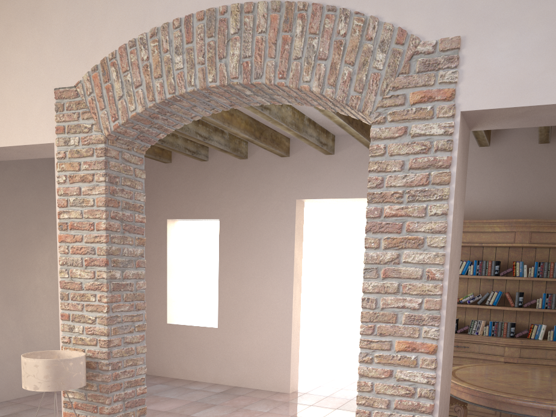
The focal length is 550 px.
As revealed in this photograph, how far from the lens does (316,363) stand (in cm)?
909

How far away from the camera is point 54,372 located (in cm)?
336

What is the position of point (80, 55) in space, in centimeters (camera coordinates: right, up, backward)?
(-126, 94, -394)

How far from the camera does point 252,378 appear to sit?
6368mm

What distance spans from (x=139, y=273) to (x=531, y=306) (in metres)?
3.63

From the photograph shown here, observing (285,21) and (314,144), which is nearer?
(285,21)

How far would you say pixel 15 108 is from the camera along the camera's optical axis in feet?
13.7

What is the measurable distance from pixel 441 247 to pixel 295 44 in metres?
1.35

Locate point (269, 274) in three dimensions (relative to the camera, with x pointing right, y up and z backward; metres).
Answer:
(-0.11, -0.75, -6.42)

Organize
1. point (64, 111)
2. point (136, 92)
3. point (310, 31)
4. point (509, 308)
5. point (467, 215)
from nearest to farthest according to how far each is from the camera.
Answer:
1. point (310, 31)
2. point (136, 92)
3. point (64, 111)
4. point (509, 308)
5. point (467, 215)

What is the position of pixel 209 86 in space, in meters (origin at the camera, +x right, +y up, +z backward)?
(-0.39, 0.68, -3.47)

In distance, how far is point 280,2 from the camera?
3.31 meters

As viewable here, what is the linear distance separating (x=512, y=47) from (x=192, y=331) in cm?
513

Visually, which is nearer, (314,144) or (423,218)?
(423,218)

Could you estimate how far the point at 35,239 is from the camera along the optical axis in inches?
238

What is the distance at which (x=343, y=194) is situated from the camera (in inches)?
241

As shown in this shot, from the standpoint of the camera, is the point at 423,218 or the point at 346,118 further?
the point at 346,118

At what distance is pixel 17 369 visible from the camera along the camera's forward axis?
565cm

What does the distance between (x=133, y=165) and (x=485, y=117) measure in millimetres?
2339

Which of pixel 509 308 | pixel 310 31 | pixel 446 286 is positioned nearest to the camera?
pixel 446 286

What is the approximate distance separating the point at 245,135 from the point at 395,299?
123 inches

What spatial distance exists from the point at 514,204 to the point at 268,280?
2770mm

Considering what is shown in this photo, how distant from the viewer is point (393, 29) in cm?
301
